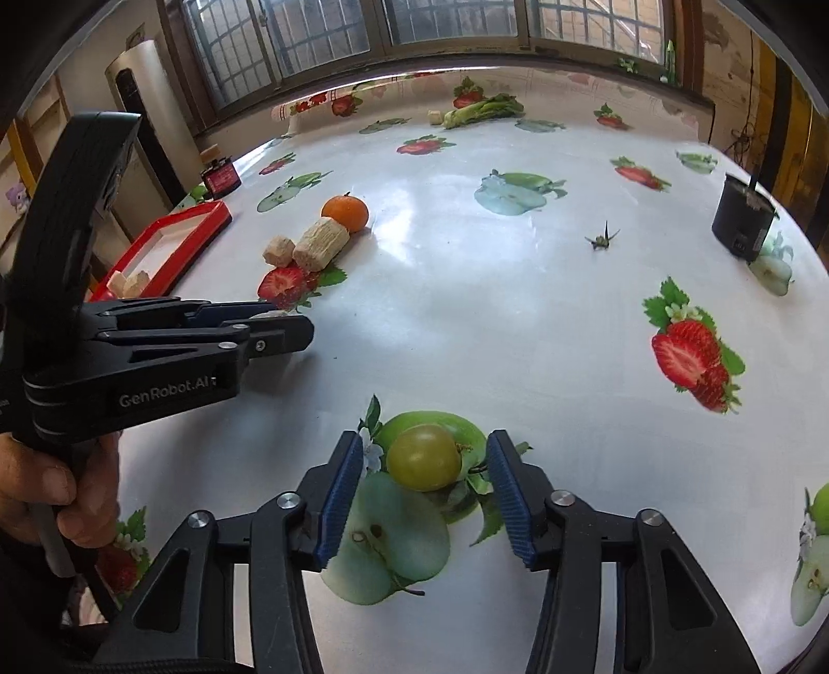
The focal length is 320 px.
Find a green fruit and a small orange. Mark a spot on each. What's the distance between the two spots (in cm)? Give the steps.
Green fruit: at (424, 459), depth ≈ 10.8 cm
Small orange: at (346, 209), depth ≈ 20.7 cm
Difference in the image plane ≈ 15.2 cm
Depth difference = 20.7 - 10.8 = 9.9 cm
Straight-line distance = sqrt(difference in the image plane^2 + depth difference^2) = sqrt(15.2^2 + 9.9^2) = 18.1 cm
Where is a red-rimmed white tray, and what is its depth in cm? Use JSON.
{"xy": [171, 244], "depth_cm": 32.0}
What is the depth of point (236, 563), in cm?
6.1
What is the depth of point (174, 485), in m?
0.132
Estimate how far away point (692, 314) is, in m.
0.144
